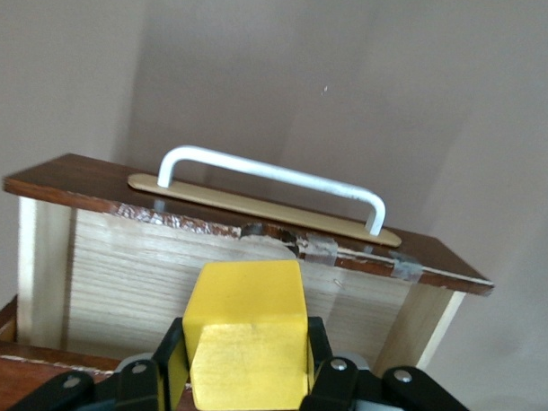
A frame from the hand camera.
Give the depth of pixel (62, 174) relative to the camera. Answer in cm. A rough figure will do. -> 22 centimetres
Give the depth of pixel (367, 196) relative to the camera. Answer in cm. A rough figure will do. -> 25 centimetres
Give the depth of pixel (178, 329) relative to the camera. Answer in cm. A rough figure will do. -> 14 centimetres
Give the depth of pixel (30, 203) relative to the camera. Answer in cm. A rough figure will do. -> 21 centimetres
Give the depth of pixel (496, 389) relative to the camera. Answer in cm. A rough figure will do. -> 56 centimetres
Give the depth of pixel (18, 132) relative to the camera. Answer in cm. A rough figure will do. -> 36 centimetres
